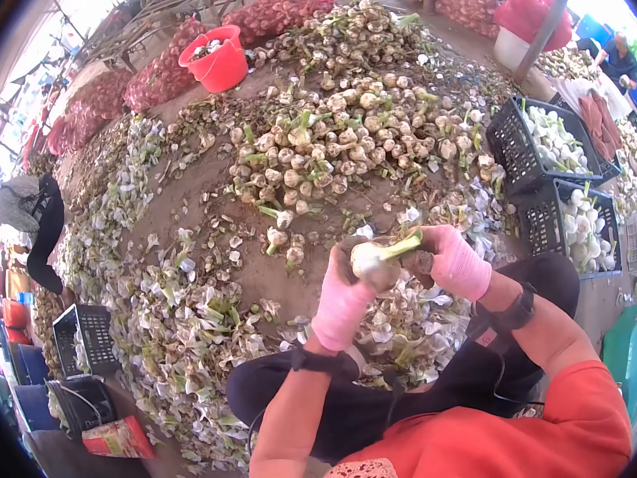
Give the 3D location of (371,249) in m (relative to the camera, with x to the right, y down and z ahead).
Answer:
(0.064, 0.013, 0.293)

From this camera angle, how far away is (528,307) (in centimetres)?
20.3

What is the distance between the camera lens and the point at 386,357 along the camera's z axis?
590 mm

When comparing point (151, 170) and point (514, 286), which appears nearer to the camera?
point (514, 286)

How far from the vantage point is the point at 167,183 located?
0.868 meters

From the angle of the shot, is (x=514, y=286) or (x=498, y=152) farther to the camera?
(x=498, y=152)

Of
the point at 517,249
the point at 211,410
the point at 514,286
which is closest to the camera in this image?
the point at 514,286

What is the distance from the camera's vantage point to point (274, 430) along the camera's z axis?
9.06 inches

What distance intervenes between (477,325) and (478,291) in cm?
5.3

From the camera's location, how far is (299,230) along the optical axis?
0.751 m

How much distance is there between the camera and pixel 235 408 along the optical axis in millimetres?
280

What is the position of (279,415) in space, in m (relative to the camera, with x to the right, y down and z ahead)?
(-0.050, 0.214, 0.238)

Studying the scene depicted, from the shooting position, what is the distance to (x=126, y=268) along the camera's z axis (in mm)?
797

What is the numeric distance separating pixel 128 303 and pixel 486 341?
112.8 centimetres

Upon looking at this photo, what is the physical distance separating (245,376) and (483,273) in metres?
0.337

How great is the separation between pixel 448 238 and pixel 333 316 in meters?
0.157

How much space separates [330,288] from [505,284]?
0.212m

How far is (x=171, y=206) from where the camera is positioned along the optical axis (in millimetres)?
838

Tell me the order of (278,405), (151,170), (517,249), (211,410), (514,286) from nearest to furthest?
(514,286) → (278,405) → (211,410) → (517,249) → (151,170)

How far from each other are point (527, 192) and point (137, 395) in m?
1.573

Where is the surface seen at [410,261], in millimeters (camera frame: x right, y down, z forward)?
(108, 26, 274)

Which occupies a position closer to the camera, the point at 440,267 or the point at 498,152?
the point at 440,267

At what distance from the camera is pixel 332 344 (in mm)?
257
